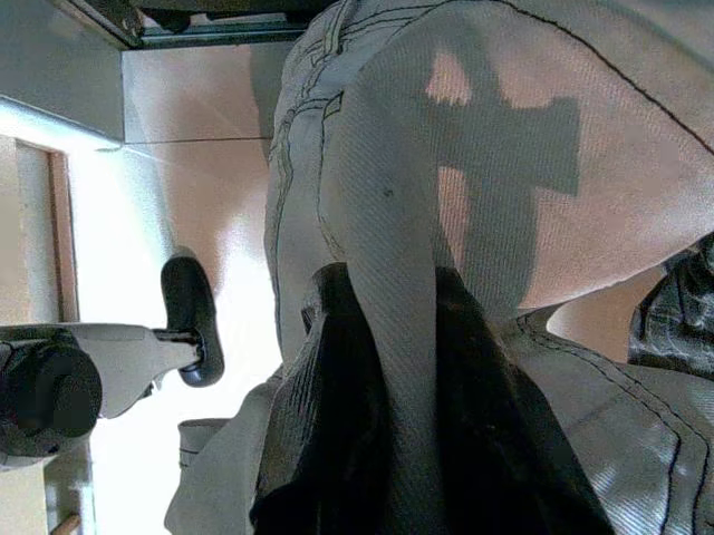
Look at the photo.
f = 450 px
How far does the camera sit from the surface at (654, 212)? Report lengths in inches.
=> It's 4.3 inches away.
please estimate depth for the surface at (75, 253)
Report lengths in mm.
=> Depth: 650 millimeters.
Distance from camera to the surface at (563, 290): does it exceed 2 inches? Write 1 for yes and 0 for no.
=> 1
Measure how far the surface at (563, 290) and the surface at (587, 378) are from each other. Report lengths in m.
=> It comes to 0.023 meters.
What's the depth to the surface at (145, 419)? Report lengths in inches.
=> Roughly 26.1 inches.
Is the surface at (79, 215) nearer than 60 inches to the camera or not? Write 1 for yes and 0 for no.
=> 1
